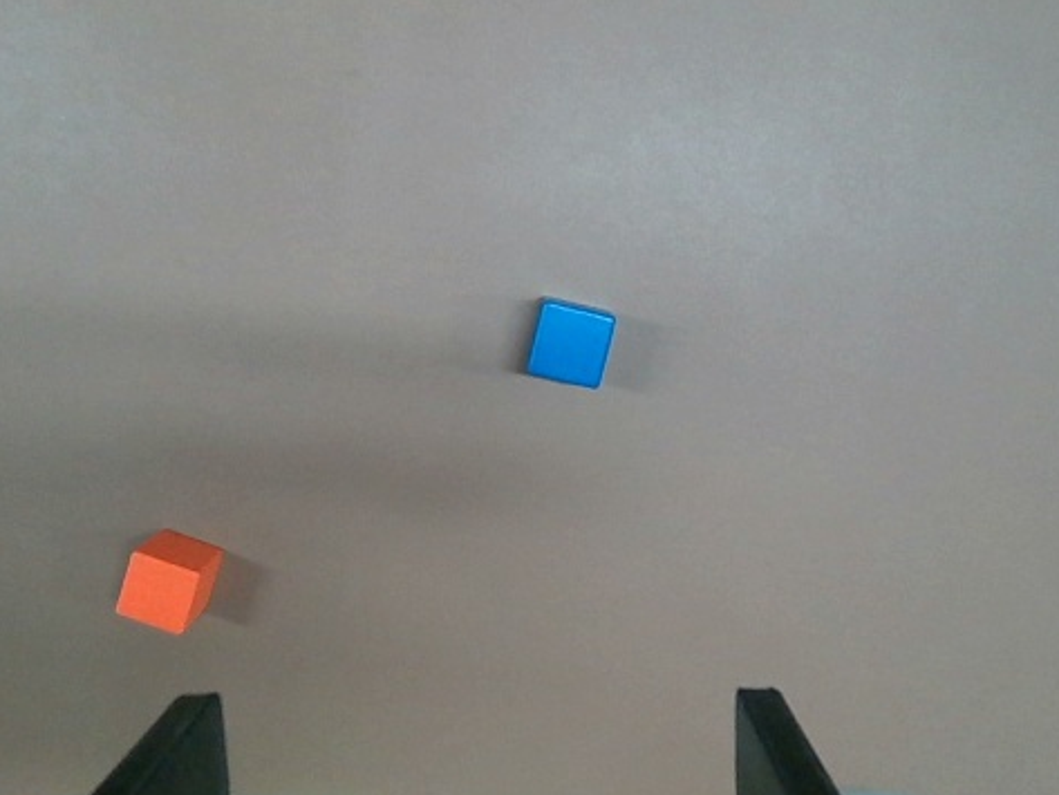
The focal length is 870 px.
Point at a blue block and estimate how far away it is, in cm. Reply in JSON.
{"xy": [574, 334], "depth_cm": 57.5}
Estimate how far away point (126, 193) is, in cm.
60.7
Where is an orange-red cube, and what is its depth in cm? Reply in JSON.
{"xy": [171, 574], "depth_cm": 60.4}
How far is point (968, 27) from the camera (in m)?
0.577
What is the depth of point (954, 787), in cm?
67.8
